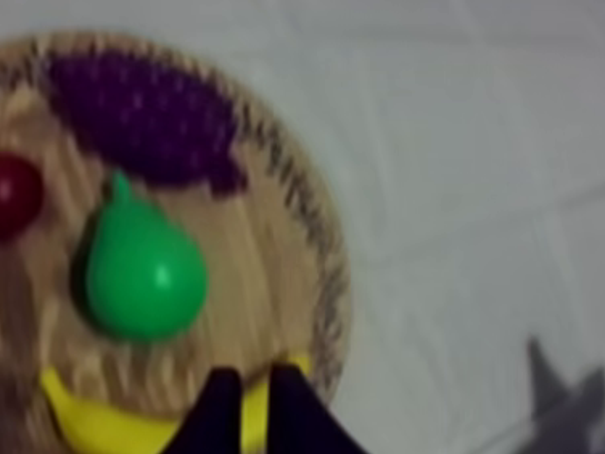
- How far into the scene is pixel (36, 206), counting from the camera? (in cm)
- The depth is 31.7 centimeters.
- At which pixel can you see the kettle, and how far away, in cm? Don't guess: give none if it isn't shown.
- none
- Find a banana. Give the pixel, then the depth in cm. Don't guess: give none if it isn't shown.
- (94, 430), 30.0 centimeters
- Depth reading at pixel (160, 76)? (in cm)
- Its depth is about 34.8 centimeters.
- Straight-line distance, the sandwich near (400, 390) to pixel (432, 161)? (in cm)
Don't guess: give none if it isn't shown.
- none
